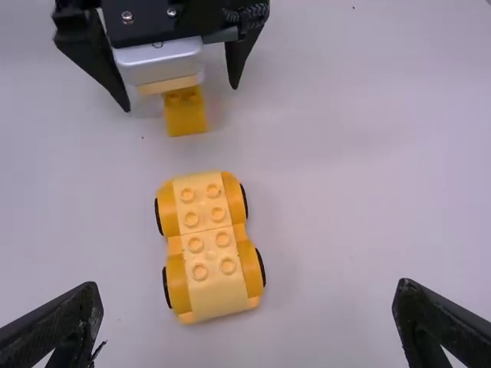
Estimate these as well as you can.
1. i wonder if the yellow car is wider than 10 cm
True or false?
false
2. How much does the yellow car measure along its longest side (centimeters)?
8.8 cm
